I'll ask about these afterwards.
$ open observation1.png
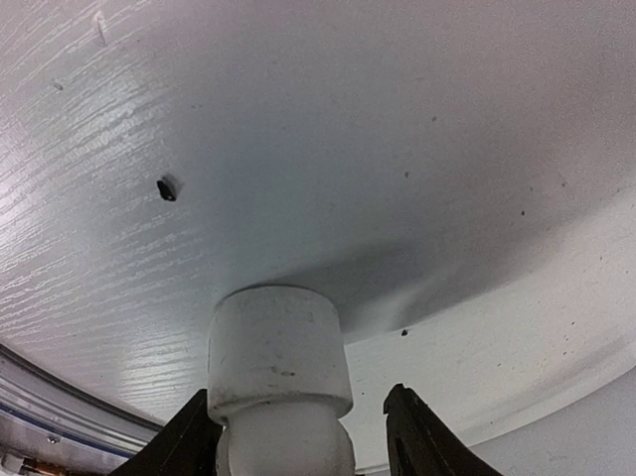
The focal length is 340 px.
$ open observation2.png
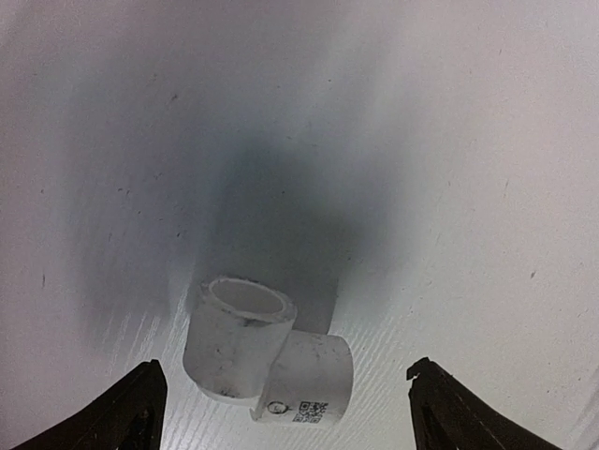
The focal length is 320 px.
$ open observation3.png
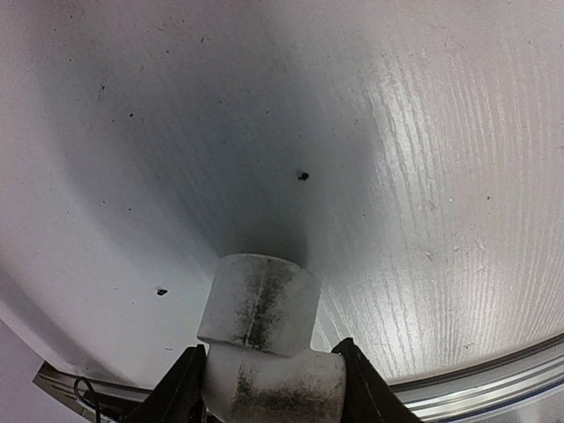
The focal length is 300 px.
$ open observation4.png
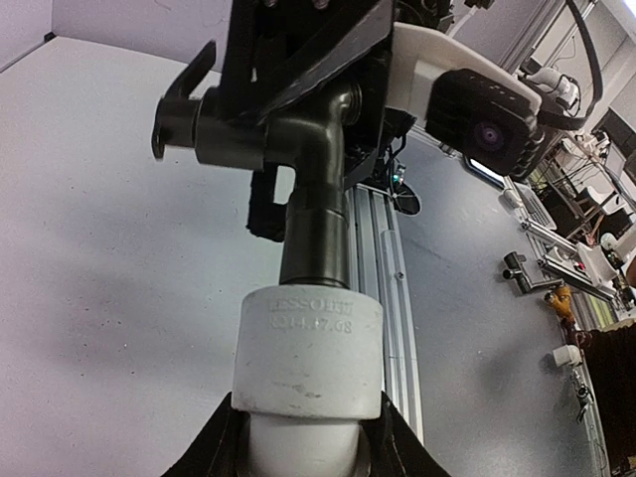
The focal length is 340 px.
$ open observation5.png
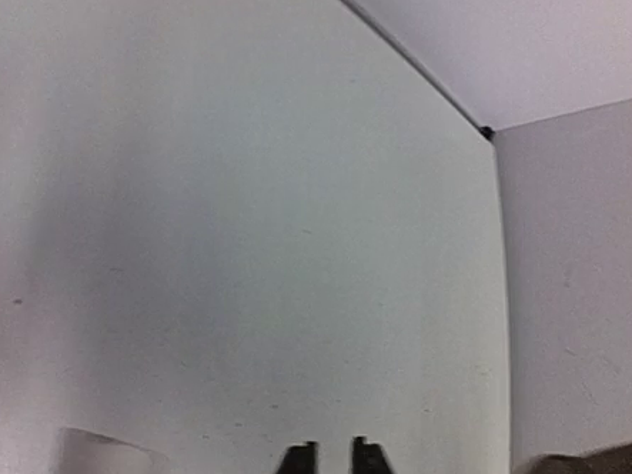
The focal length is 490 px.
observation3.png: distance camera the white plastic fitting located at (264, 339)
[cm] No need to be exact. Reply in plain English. From where the picture was taken, the white plastic fitting located at (264, 339) is about 8 centimetres away.
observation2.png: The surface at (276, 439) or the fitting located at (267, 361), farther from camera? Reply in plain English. As for the surface at (276, 439) and the fitting located at (267, 361), the farther away is the surface at (276, 439).
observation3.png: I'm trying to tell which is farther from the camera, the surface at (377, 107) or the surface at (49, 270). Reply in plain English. Comparing the surface at (49, 270) and the surface at (377, 107), the more distant object is the surface at (49, 270).
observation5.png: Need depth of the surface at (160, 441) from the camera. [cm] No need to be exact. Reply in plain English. From the lens, the surface at (160, 441) is about 27 centimetres away.
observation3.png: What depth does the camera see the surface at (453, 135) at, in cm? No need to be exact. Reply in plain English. The distance between the lens and the surface at (453, 135) is 8 centimetres.
